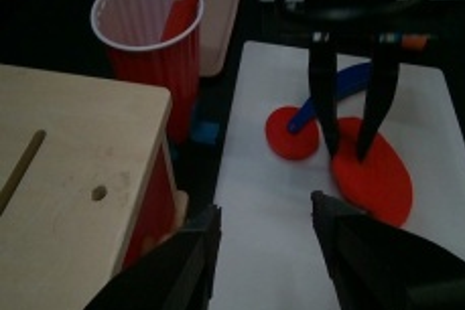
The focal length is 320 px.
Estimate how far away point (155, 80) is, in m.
0.276
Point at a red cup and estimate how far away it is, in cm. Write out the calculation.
Pixel: (128, 17)
Edge pixels: (108, 55), (199, 59)
Apparent span = sqrt((199 - 108)**2 + (59 - 55)**2) = 91 px
Real span ~ 8.1 cm
Distance = focal length * real span / apparent span = 320 * 8.1 / 91 = 28.5 cm
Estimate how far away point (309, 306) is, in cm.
26.9
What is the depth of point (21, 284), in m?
0.156
